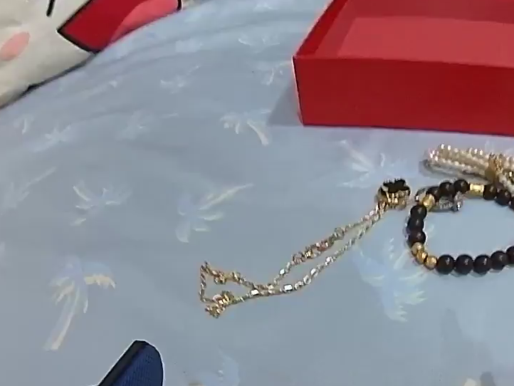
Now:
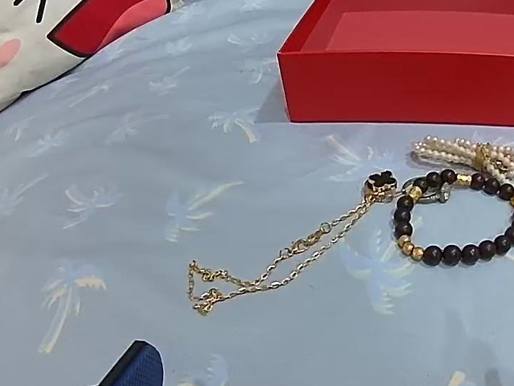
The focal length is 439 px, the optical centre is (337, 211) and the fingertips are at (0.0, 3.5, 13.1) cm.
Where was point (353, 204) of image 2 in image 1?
[367, 211]
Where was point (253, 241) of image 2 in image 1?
[265, 244]
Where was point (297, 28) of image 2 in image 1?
[311, 33]
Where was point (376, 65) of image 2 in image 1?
[393, 72]
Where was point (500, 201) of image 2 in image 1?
[512, 211]
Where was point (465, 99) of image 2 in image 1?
[478, 108]
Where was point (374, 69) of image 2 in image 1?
[390, 76]
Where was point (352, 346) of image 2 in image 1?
[365, 353]
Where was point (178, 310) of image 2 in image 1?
[189, 311]
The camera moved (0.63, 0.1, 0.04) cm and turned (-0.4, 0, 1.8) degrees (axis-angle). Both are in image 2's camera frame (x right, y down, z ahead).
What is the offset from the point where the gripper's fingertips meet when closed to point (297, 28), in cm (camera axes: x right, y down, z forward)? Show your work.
Same point in image 1: (311, 33)
Lens distortion: too large to triangulate
Depth ≈ 28.8 cm
Right of the camera ≈ -2.8 cm
Down from the camera ≈ -12.8 cm
From the fingertips = (right, down, depth) - fingertips = (-2.8, -12.8, 28.8) - (0.0, 3.5, 13.1) = (-2.8, -16.3, 15.7) cm
If I closed now, would that point be between the fingertips? no
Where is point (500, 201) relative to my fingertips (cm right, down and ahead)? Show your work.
Same point in image 1: (512, 211)
Lens distortion: too large to triangulate
Depth ≈ 20.7 cm
Right of the camera ≈ 8.1 cm
Down from the camera ≈ -0.5 cm
From the fingertips = (right, down, depth) - fingertips = (8.1, -0.5, 20.7) - (0.0, 3.5, 13.1) = (8.1, -4.0, 7.6) cm
If I closed now, would that point be between the fingertips? no
